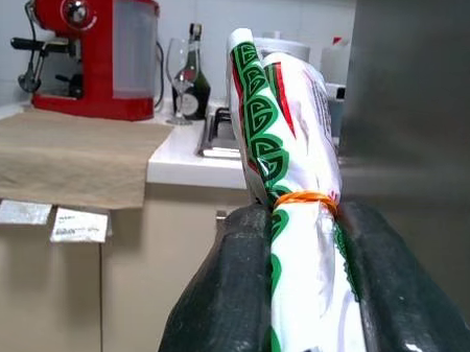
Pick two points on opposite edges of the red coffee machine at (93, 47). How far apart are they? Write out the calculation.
Physical span ≈ 31.8 cm
Opposite edges: (12, 38), (160, 56)
Apparent span = √((160 - 12)² + (56 - 38)²) = 149 px
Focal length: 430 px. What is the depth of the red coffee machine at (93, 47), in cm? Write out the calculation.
Depth = focal length × physical span / apparent span = 430 × 31.8 / 149 = 91.8 cm
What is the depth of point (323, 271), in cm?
6.9
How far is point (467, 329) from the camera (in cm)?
6.1
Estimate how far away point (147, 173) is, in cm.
65.9
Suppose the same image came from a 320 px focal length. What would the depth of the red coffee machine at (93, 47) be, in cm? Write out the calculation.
Depth = focal length × physical span / apparent span = 320 × 31.8 / 149 = 68.3 cm
